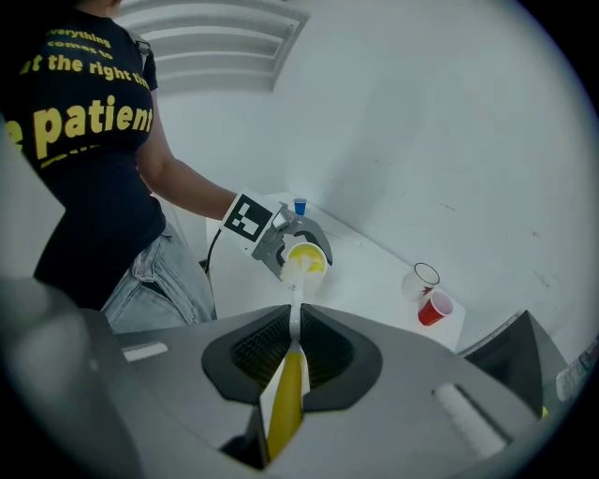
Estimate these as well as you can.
distance camera to the spot at pixel (314, 155)	71.7 cm
distance camera to the spot at pixel (244, 196)	18.3 cm
distance camera to the spot at pixel (324, 238)	25.7 cm
